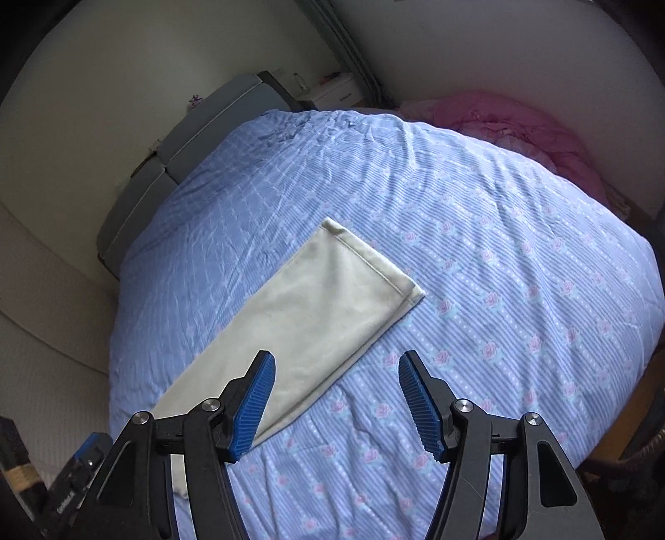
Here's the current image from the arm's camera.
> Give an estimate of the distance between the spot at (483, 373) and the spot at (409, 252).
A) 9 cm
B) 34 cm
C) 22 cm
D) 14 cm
C
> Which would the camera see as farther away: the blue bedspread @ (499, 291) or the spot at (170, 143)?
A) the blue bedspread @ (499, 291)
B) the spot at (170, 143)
B
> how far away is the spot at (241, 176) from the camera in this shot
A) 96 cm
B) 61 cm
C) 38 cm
A
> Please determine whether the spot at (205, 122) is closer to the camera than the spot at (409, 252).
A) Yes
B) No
B
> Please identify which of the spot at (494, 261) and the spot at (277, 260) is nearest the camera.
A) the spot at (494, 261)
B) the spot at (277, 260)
A
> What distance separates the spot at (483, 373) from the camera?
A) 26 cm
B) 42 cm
A
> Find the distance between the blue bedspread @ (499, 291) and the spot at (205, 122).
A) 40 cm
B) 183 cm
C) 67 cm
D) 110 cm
B
